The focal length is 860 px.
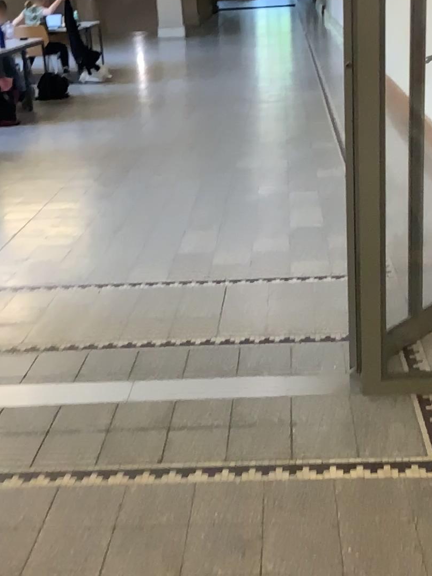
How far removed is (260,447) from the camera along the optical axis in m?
2.68

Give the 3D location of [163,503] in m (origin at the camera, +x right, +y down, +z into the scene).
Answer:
(-0.14, 0.60, 2.44)

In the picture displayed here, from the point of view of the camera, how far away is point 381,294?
289 centimetres

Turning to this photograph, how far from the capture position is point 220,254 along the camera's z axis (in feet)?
14.5

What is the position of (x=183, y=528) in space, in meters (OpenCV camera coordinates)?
(-0.08, 0.64, 2.34)

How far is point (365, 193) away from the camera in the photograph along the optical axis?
2712 millimetres

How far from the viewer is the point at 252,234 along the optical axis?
15.3ft

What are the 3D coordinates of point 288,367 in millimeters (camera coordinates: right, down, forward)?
(269, 291, 3186)

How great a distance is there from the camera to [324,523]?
2.31 m

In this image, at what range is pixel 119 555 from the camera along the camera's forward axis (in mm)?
2246

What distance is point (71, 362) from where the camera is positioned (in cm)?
337

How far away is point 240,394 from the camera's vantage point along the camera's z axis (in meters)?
3.00
